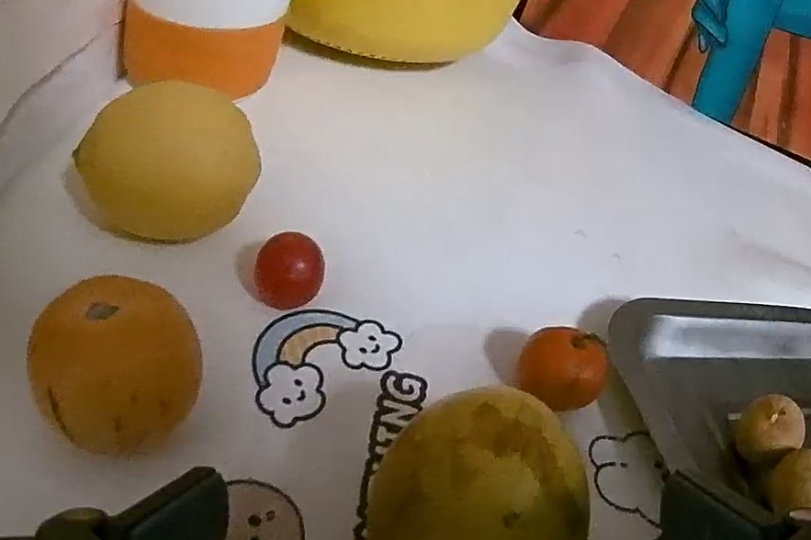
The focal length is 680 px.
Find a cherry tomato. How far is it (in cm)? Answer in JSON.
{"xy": [289, 270], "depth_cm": 21.6}
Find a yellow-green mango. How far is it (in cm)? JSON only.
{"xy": [480, 518], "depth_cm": 13.4}
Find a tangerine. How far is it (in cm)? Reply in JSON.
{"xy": [563, 368], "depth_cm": 22.0}
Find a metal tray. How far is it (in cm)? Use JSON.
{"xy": [742, 353], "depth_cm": 28.7}
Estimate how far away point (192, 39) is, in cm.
27.2
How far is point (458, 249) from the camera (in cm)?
28.2
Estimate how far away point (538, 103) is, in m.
0.427
